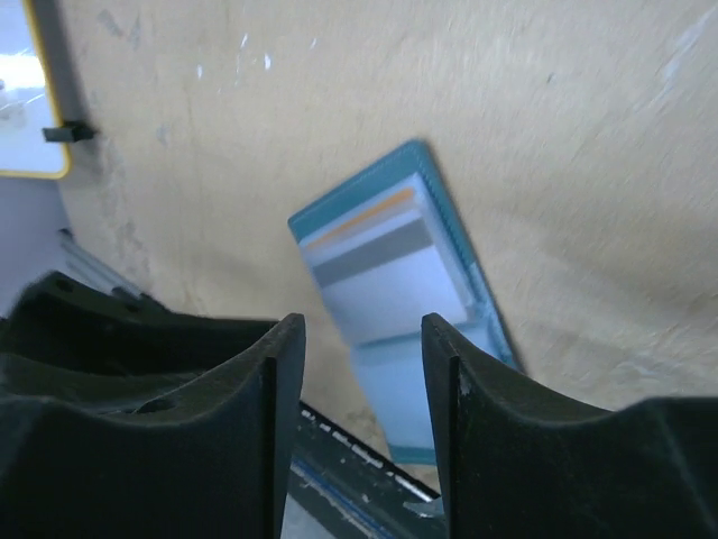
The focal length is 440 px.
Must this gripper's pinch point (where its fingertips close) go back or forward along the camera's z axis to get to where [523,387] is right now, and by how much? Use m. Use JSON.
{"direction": "back", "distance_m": 0.066}

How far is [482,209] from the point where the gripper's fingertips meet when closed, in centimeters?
7.1

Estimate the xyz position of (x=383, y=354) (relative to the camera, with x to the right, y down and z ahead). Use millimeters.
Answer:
(9, 42, 238)

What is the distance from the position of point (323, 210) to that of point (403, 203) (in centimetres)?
5.5

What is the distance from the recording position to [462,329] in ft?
0.64

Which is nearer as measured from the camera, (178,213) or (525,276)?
(525,276)

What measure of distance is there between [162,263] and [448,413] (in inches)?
15.65

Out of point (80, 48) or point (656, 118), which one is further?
point (80, 48)

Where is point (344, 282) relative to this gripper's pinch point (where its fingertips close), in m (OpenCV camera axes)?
(-0.010, -0.012, 0.089)

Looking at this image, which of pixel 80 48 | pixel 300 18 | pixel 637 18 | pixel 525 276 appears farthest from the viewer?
pixel 80 48

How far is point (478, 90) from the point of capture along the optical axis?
163 mm

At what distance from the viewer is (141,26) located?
307 mm

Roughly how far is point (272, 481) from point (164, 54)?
0.31 metres

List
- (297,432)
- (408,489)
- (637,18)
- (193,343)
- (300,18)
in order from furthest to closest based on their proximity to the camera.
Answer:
1. (297,432)
2. (408,489)
3. (193,343)
4. (300,18)
5. (637,18)

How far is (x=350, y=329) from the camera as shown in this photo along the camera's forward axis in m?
0.25

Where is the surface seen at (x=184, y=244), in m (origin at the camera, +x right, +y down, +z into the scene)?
(-0.157, -0.027, 0.378)

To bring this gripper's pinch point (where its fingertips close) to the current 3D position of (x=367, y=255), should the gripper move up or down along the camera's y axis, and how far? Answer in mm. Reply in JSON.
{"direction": "up", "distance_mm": 26}

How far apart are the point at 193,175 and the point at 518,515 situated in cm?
32.5

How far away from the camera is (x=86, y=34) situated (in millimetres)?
369

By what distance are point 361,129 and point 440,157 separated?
45 millimetres

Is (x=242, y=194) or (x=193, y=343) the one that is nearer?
(x=193, y=343)

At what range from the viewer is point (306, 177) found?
0.24m

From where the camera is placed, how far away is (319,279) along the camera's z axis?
253 mm

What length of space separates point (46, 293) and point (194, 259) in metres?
0.18

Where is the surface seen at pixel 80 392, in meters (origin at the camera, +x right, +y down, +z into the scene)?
(-0.111, 0.045, 0.169)

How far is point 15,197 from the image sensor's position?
0.59m

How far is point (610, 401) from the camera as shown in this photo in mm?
168
